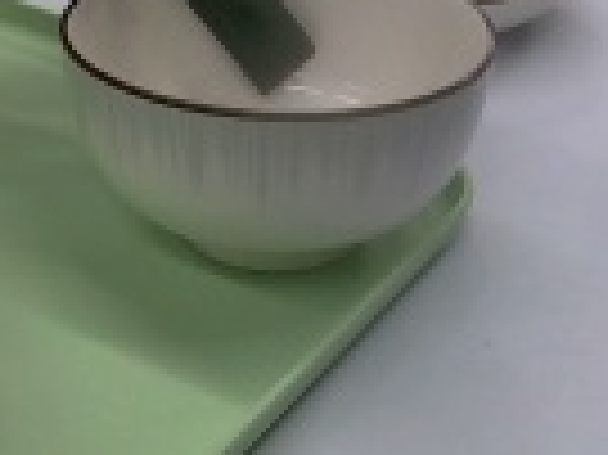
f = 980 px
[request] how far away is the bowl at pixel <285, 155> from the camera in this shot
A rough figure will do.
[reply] It's 22 cm away.
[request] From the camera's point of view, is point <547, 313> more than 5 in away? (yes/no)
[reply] yes
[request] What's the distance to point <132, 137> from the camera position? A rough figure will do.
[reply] Approximately 23 cm.
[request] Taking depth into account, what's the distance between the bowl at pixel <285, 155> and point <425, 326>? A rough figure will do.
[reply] Looks like 7 cm.
